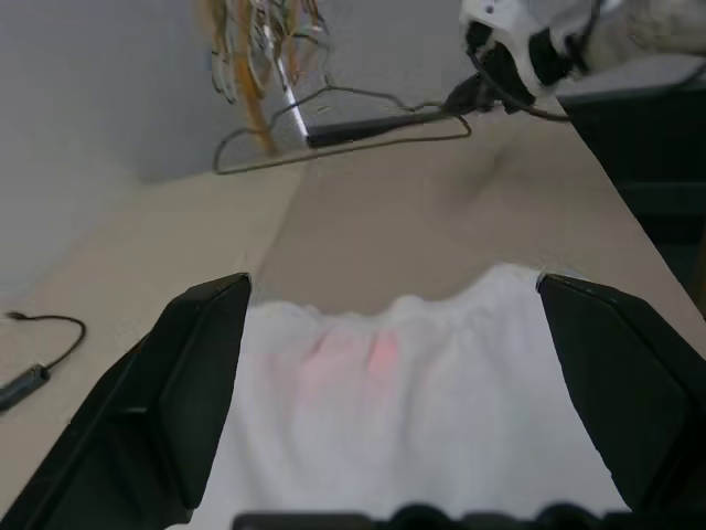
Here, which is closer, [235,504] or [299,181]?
[235,504]

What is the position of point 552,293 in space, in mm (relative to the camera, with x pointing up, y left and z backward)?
(-6, -46, -99)

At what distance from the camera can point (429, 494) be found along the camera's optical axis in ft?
0.841

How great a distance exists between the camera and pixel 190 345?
69mm

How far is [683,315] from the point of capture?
316mm

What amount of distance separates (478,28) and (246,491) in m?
0.442

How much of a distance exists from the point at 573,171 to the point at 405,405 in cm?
36.4

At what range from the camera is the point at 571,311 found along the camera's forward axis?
0.297ft

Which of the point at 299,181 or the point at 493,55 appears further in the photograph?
the point at 299,181

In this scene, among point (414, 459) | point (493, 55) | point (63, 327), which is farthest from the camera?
point (63, 327)

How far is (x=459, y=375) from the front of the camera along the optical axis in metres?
0.307

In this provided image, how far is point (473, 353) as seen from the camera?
1.041 ft

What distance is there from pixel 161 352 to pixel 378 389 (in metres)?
0.267

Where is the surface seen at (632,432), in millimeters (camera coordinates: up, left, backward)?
(-27, -46, -71)

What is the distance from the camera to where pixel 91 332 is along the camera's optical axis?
0.534 meters

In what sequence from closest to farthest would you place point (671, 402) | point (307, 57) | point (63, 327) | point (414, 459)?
point (671, 402)
point (414, 459)
point (63, 327)
point (307, 57)

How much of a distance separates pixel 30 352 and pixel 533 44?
0.658 m

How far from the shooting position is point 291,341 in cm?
37.7

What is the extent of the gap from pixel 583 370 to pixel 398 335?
268 mm

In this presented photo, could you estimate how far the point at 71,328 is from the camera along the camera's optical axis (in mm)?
554

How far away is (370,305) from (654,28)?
0.327 meters

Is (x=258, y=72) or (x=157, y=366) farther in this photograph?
(x=258, y=72)

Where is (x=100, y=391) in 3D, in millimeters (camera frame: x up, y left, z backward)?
(-18, 36, -63)
